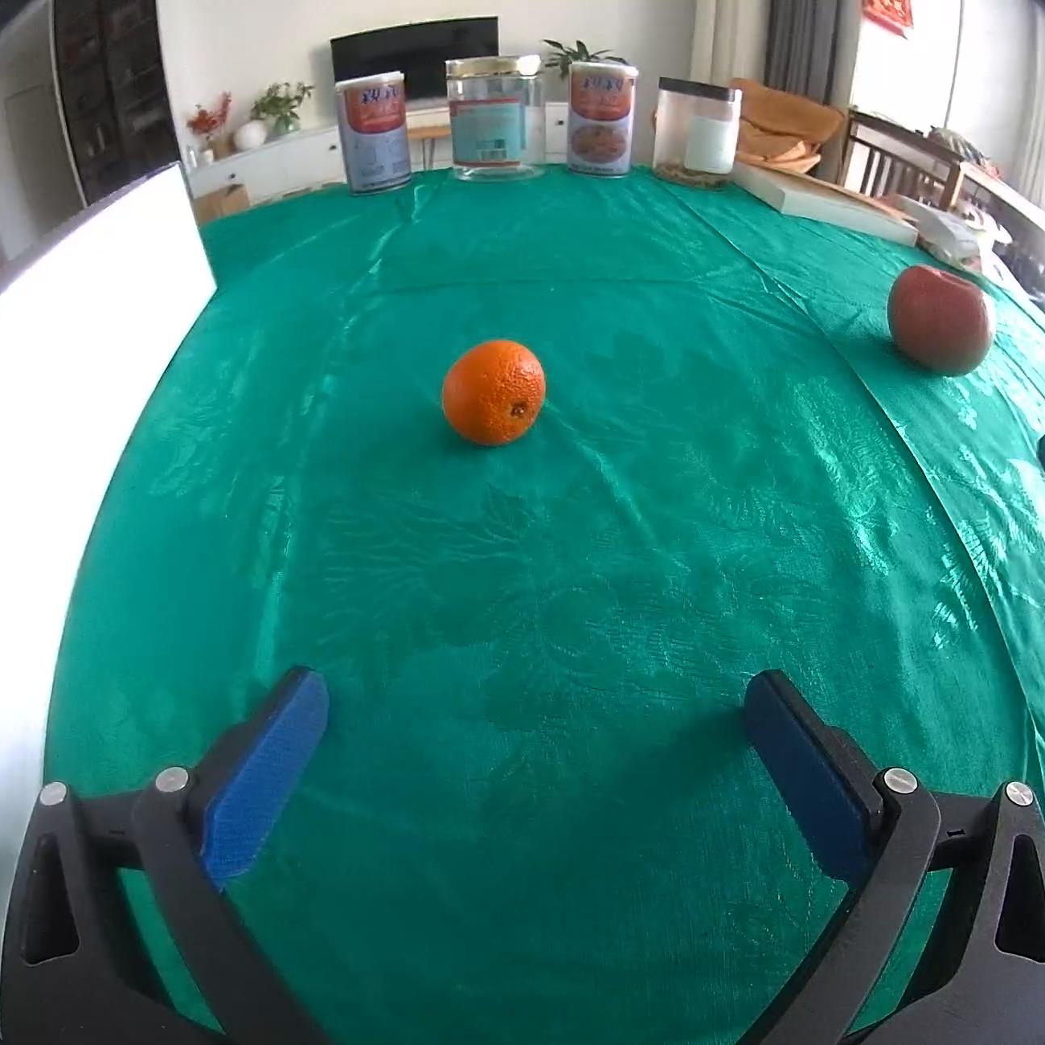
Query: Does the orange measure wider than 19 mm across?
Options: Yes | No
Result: Yes
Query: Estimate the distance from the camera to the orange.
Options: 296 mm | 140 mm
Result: 140 mm
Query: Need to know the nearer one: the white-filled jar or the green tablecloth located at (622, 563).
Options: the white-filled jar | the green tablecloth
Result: the green tablecloth
